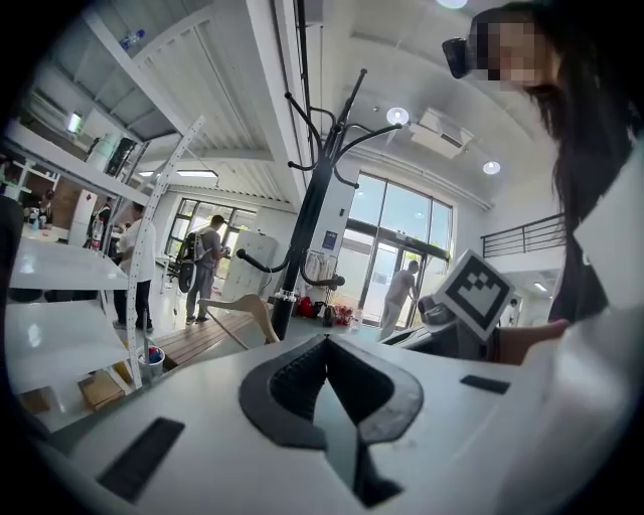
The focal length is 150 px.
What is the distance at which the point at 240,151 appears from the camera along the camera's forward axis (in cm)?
211.9

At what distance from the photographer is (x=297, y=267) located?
0.376 metres

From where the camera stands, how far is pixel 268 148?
6.763ft

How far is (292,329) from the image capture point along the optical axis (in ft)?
8.108

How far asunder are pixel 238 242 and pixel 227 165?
1786mm

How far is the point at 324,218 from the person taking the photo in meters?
3.869

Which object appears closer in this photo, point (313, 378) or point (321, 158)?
point (313, 378)

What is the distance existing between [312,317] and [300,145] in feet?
10.715

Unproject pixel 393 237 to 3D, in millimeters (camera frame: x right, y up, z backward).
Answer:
(2028, 594, -4179)

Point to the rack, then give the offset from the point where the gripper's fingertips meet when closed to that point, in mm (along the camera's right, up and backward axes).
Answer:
(309, 229), offset (-46, 126, -273)

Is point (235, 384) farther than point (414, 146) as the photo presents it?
No

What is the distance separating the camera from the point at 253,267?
10.871 feet

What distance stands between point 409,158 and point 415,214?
1.737 metres

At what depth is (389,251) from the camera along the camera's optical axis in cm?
416.5

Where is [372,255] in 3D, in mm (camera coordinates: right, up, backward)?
(1343, 62, -4093)

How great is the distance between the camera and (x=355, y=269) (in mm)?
4037

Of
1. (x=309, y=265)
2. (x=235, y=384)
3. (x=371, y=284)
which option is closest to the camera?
(x=235, y=384)

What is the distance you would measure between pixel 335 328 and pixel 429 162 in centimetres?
539.3
